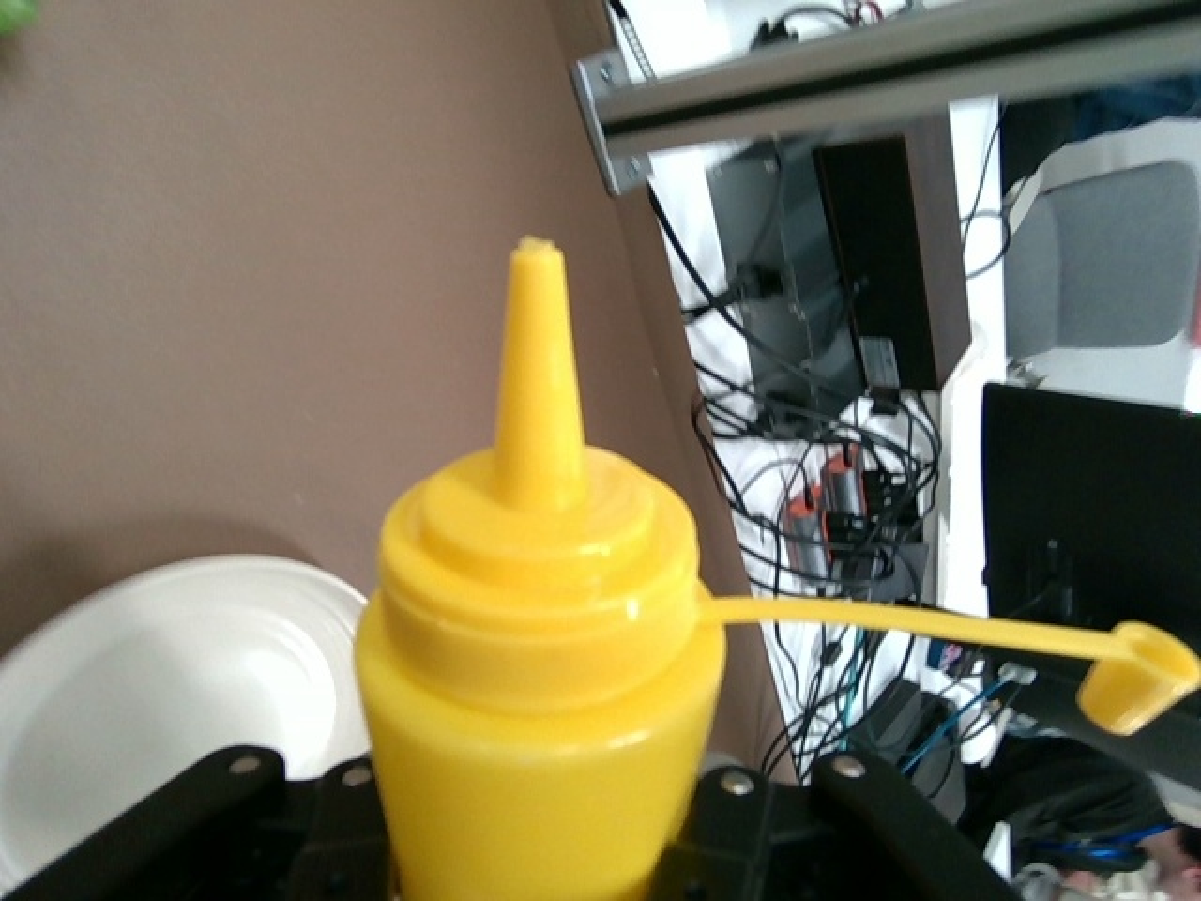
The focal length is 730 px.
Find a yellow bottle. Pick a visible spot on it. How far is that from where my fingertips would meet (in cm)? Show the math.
Where the fingertips would meet: at (557, 718), depth: about 16.4 cm
Yellow bottle: at (539, 657), depth: about 7.7 cm
Forward = object depth - fingertip depth = 7.7 - 16.4 = -8.7 cm
Right of the fingertips: about 0.4 cm
Down from the fingertips: about -3.8 cm
Straight-line distance = sqrt(forward^2 + right^2 + down^2) = sqrt((-8.7)^2 + 0.4^2 + (-3.8)^2) = 9.5 cm
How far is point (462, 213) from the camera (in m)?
0.401
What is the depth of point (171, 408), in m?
0.313
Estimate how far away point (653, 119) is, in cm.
41.9
